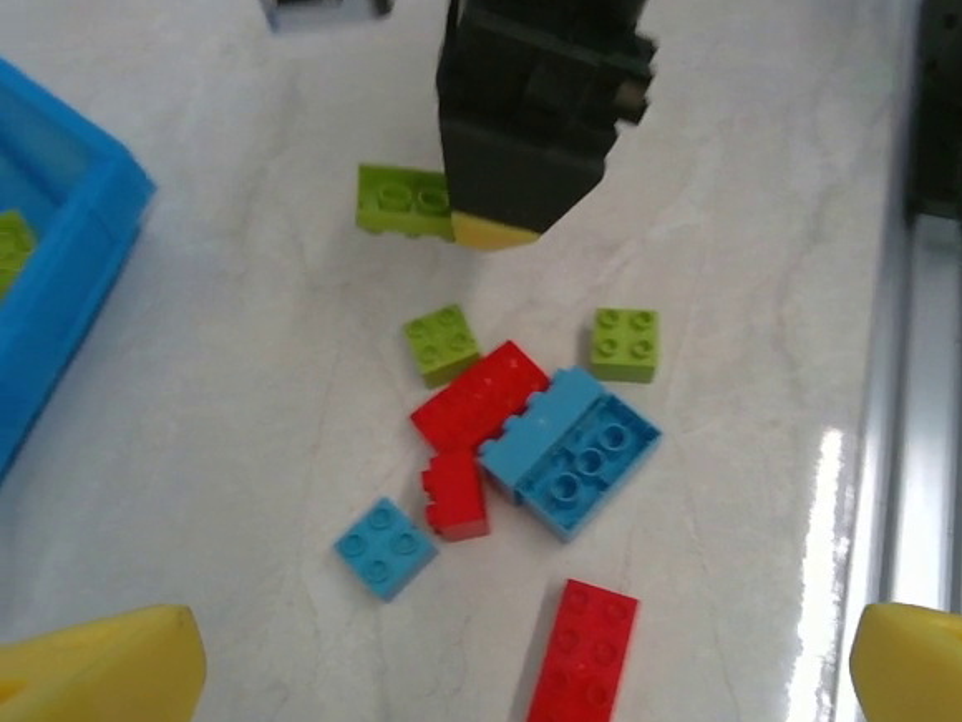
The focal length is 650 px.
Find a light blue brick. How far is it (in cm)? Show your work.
Location: (533, 434)
Edge pixels: (495, 479), (582, 370)
Size in the image = √((582 − 495)² + (479 − 370)²) = 139 px
Actual size ≈ 6.4 cm
Distance = focal length × actual size ÷ size in the image = 650 × 6.4 ÷ 139 = 29.9 cm
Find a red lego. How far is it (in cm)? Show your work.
Location: (573, 702)
Edge pixels: (545, 660), (620, 682)
Size in the image = √((620 − 545)² + (682 − 660)²) = 78 px
Actual size ≈ 3.0 cm
Distance = focal length × actual size ÷ size in the image = 650 × 3.0 ÷ 78 = 25.0 cm
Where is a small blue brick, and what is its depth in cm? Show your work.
Location: (385, 548)
Edge pixels: (356, 521), (412, 577)
Size in the image = √((412 − 356)² + (577 − 521)²) = 79 px
Actual size ≈ 3.6 cm
Distance = focal length × actual size ÷ size in the image = 650 × 3.6 ÷ 79 = 29.6 cm
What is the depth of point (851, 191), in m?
0.374
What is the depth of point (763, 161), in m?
0.387
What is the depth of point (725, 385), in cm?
32.6
